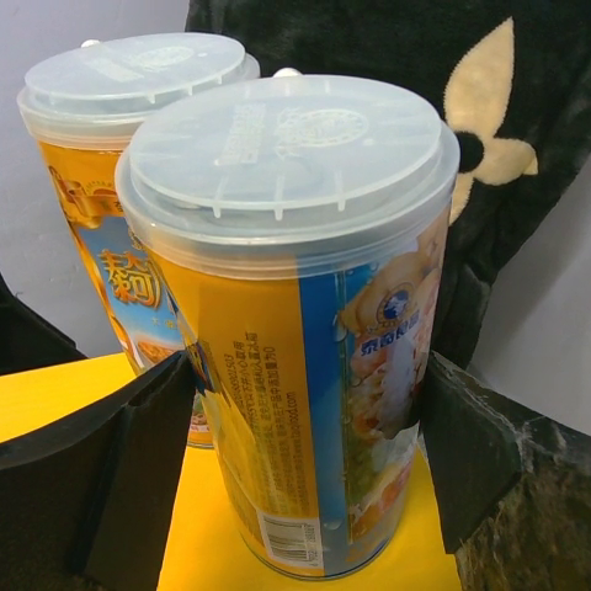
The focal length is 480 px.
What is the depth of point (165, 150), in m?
0.091
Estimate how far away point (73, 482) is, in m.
0.070
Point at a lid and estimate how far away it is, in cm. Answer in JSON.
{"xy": [273, 177], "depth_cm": 8.1}
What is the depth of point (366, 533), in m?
0.147
